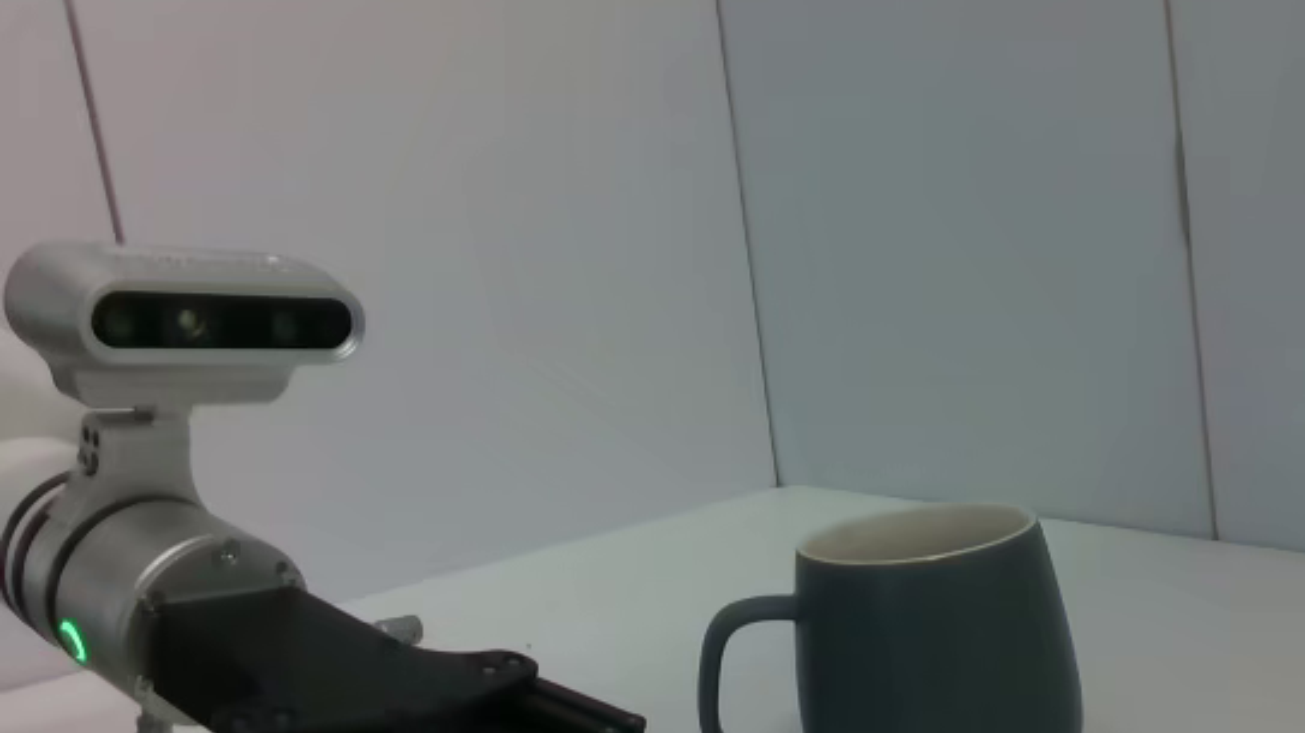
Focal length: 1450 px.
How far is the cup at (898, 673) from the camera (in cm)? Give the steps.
Real span ≈ 13.2 cm
Endpoints: (700, 710), (1071, 642)
Span in pixels = sqrt((1071 - 700)^2 + (710 - 642)^2) = 377 px
Depth = focal length * real span / span in pixels = 1450 * 13.2 / 377 = 50.8 cm
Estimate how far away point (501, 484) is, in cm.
94.9
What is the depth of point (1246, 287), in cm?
70.2
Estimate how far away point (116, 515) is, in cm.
45.4
